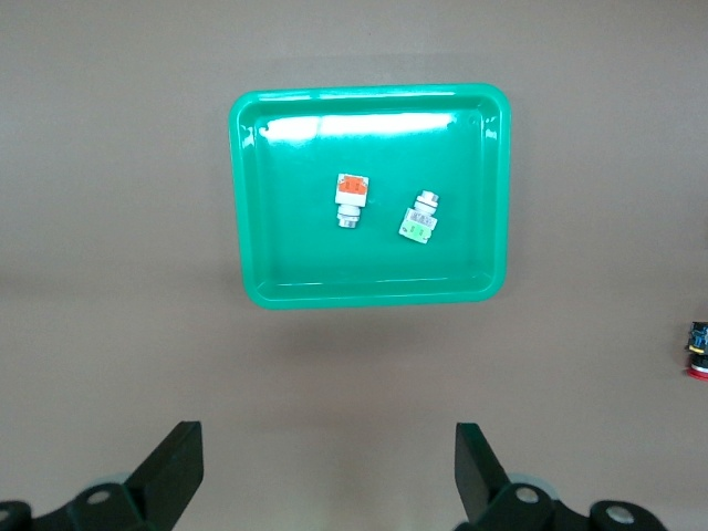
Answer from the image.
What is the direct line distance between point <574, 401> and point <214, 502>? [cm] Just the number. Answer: 55.3
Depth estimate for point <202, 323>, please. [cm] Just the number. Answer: 57.8
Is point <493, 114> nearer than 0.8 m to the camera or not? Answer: yes
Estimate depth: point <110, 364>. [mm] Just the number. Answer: 588
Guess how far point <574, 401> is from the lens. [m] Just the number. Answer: 0.613
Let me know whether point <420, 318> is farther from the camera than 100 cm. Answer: no
